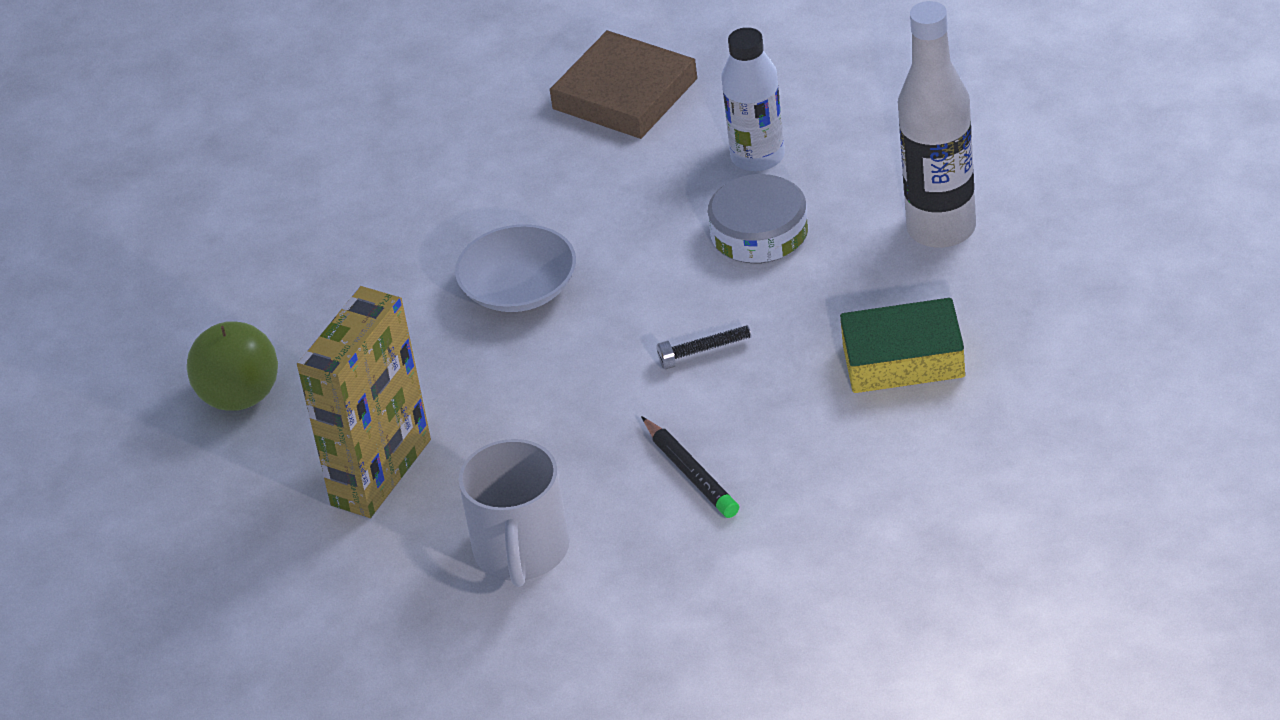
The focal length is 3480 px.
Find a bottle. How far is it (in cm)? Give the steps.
Position in the image: (935, 137)
Endpoints: (899, 126), (970, 122)
Size in the image = √((970 - 899)² + (126 - 122)²) = 71 px
Actual size ≈ 5.9 cm
Distance from the camera = focal length × actual size / size in the image = 3480 × 5.9 / 71 = 289.2 cm
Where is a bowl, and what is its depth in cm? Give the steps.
Position in the image: (516, 267)
Endpoints: (455, 268), (574, 268)
Size in the image = 574 - 455 = 119 px
Actual size ≈ 10.2 cm
Distance from the camera = focal length × actual size / size in the image = 3480 × 10.2 / 119 = 298.3 cm
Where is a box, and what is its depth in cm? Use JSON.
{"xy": [364, 401], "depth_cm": 274.7}
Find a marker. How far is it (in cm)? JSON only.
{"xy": [692, 469], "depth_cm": 279.1}
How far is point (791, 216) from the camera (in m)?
2.969
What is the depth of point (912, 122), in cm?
288.6
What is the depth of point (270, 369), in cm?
288.9
